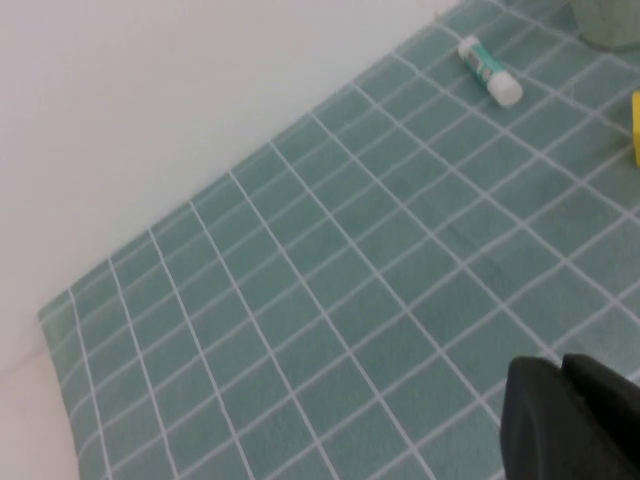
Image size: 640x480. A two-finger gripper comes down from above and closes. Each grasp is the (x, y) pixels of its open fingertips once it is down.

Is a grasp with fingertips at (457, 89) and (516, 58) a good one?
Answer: Yes

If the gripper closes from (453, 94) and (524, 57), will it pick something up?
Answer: Yes

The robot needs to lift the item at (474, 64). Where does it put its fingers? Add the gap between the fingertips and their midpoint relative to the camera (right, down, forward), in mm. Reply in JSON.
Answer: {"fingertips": [[465, 87], [510, 62]], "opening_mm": 41, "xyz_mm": [141, -145, 521]}

